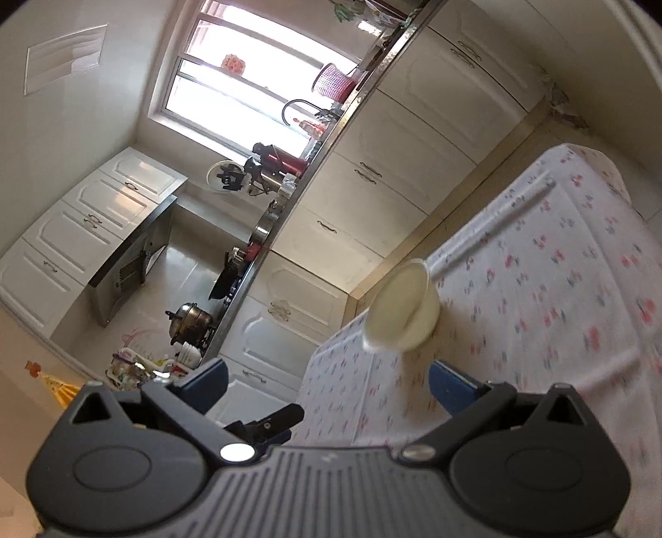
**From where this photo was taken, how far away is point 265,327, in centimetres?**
146.8

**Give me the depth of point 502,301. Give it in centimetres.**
21.3

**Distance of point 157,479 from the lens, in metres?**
0.045

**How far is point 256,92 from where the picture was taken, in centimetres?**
163.4

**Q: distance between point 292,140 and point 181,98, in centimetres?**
93.2

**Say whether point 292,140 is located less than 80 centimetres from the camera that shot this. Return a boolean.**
False

